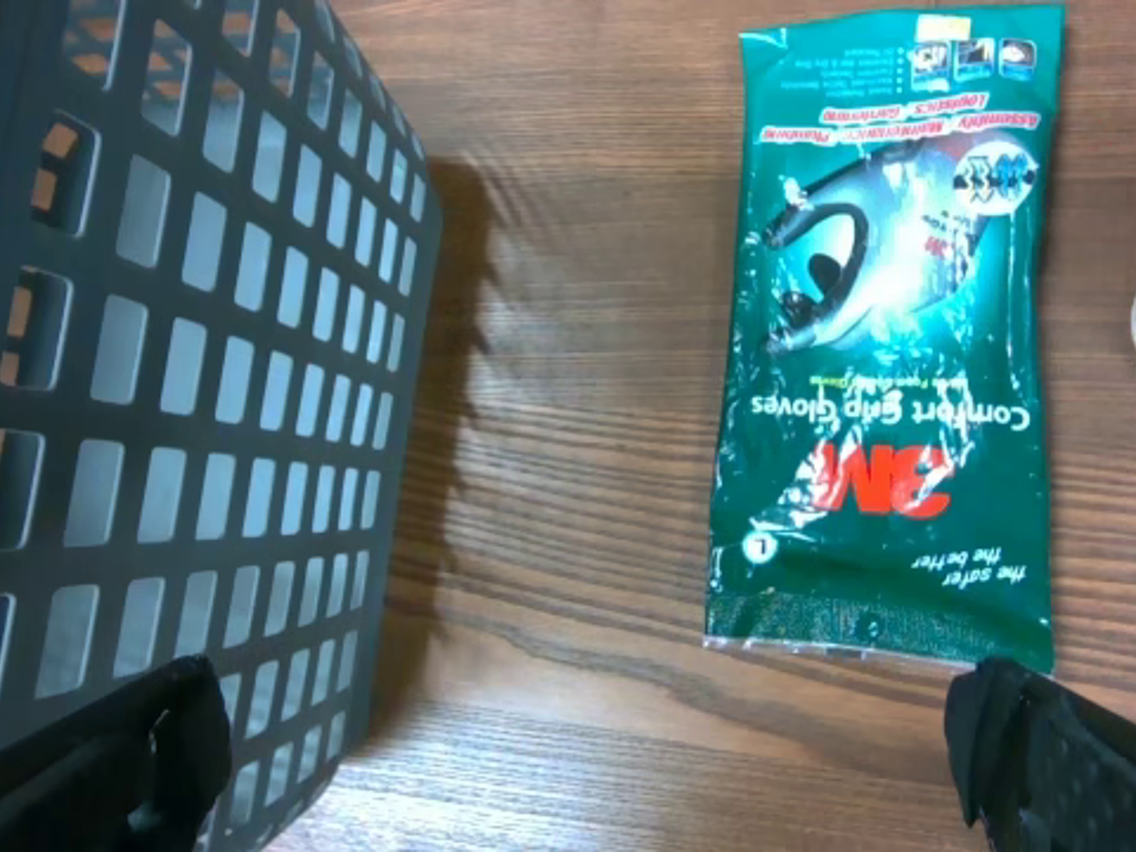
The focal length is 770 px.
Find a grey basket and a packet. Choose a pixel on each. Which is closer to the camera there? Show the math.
Grey basket: at (147, 247), depth: about 19.7 cm
Packet: at (883, 469), depth: about 33.0 cm
Comparison: 19.7 < 33.0
Closer to the camera: grey basket
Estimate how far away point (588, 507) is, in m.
0.379
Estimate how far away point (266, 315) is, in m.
0.252
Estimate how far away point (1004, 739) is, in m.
0.087
